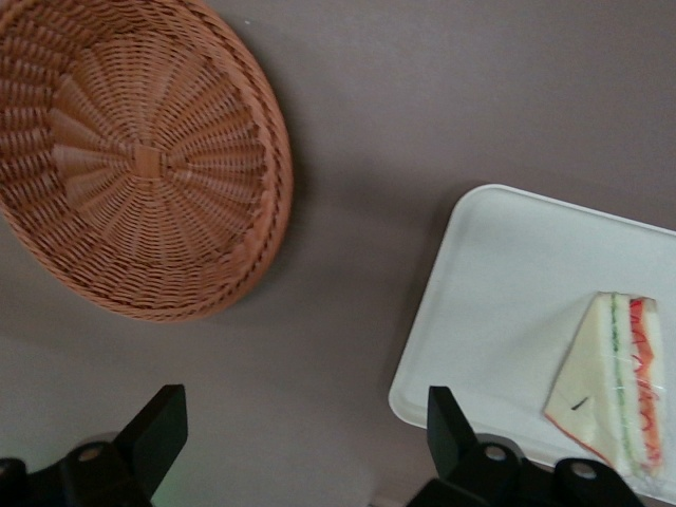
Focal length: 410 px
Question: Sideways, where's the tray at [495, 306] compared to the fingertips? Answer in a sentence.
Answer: My estimate is 16.1 cm right.

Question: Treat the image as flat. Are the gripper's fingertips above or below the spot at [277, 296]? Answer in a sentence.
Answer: The gripper's fingertips appear below the spot at [277, 296] in the image.

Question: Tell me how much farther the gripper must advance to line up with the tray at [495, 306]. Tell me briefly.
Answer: 22.3 cm forward.

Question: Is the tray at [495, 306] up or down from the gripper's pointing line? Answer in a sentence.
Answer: The gripper should go down.

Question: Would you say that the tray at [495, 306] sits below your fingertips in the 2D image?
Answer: No.

